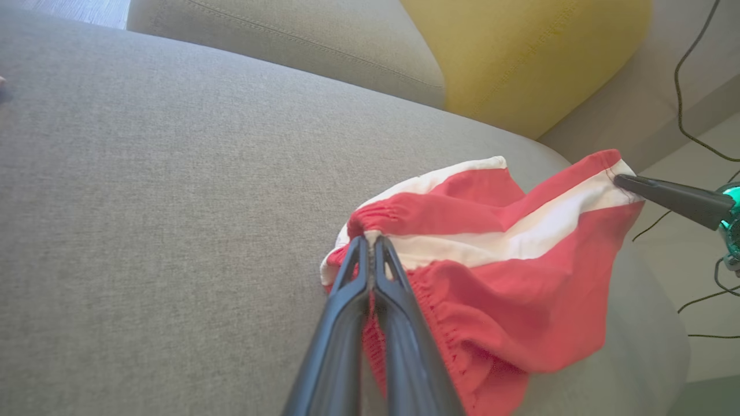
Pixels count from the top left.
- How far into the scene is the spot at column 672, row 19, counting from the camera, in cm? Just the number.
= 53.8
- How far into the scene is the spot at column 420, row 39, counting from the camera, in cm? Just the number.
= 67.8
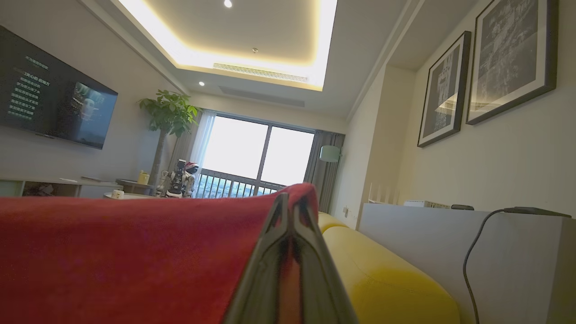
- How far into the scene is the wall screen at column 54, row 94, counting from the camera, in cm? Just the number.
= 196.1
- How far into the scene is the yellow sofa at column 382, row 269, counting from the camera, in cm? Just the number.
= 62.9
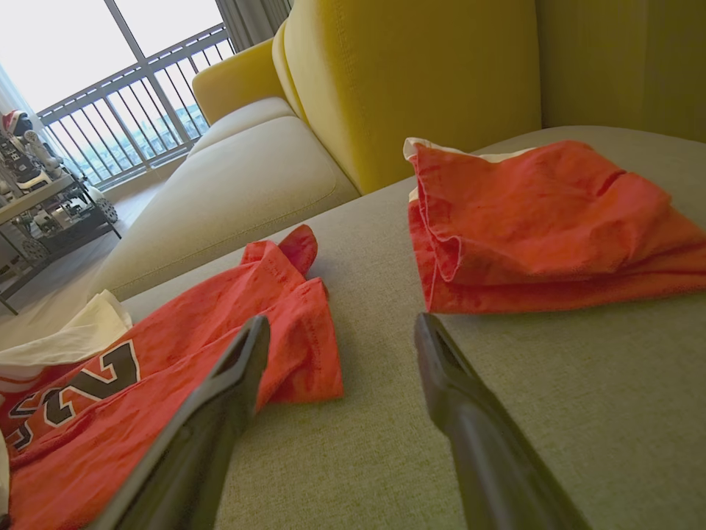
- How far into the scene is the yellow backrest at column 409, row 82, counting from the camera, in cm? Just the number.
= 54.8
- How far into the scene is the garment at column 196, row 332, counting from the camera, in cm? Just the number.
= 27.7
